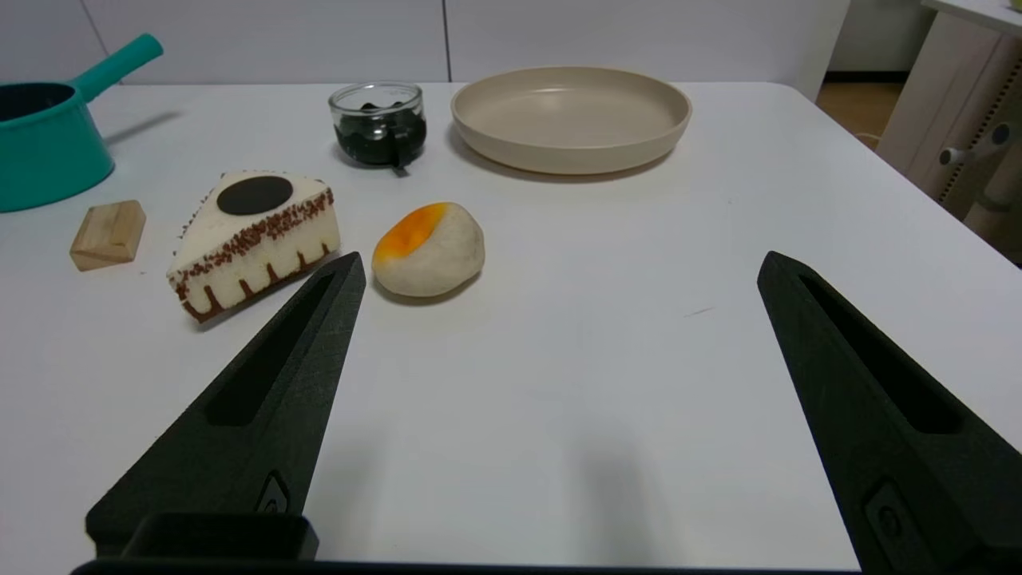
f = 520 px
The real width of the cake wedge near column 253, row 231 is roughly 94 millimeters.
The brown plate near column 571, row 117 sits 514 millimeters from the camera.
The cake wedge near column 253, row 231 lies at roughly 274 millimeters from the camera.
